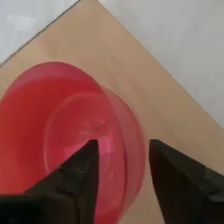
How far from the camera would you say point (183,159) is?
I'd estimate 3.3 inches.
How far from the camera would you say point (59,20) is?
I'd estimate 8.7 inches.
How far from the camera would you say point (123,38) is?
I'd estimate 8.7 inches.
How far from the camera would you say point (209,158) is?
I'd estimate 8.2 inches.
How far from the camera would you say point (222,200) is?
I'd estimate 2.2 inches.
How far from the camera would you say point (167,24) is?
I'd estimate 10.9 inches.
